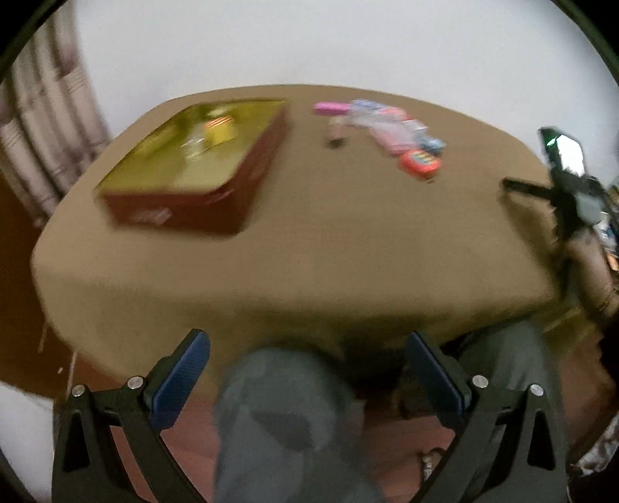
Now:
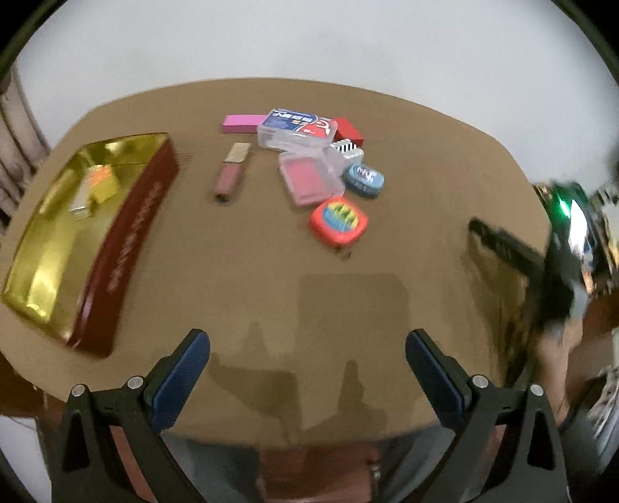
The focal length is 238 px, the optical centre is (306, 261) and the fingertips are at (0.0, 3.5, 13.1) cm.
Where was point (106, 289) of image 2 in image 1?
[250, 177]
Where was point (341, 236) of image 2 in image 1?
[425, 167]
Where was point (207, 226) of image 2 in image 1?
[324, 159]
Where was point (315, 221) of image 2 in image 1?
[404, 160]
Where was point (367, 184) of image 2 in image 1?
[435, 144]
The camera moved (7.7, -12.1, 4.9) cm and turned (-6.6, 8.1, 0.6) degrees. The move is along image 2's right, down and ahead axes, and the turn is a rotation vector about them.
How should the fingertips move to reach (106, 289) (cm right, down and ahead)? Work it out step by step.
In image 1: (250, 177)
Lens distortion: too large to triangulate
Estimated depth ≈ 13.6 cm
Right of the camera ≈ -15.7 cm
Down from the camera ≈ 2.2 cm
Offset = (right, down, depth) − fingertips = (-15.7, 2.2, 13.6) − (0.0, 3.5, 13.1) = (-15.7, -1.3, 0.5) cm
Between the fingers? no
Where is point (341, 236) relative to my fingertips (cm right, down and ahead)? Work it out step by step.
In image 1: (425, 167)
Lens distortion: too large to triangulate
Estimated depth ≈ 20.2 cm
Right of the camera = (x − centre x) × depth ÷ focal length = (341 − 306) × 20.2 ÷ 238 = 3.0 cm
Down from the camera = (y − centre y) × depth ÷ focal length = (236 − 261) × 20.2 ÷ 238 = -2.1 cm
Offset = (right, down, depth) − fingertips = (3.0, -2.1, 20.2) − (0.0, 3.5, 13.1) = (3.0, -5.6, 7.1) cm
Between the fingers? no
